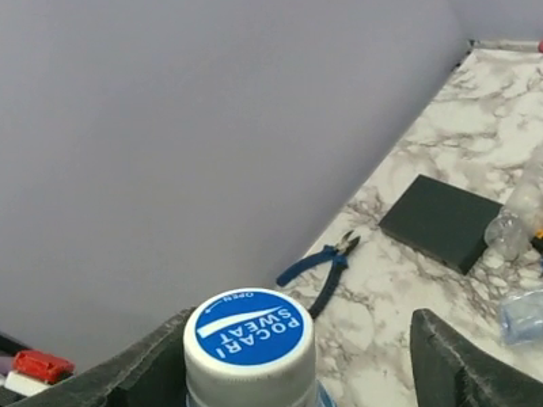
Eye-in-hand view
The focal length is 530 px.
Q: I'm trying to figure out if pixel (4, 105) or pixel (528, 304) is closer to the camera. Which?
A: pixel (528, 304)
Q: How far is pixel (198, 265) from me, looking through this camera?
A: 82.1 cm
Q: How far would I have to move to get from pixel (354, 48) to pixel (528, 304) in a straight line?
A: 48.9 cm
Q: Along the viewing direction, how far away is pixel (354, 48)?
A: 85.5 cm
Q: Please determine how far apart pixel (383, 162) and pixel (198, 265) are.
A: 34.3 cm
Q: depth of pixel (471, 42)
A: 95.8 cm
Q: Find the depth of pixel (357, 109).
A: 88.9 cm
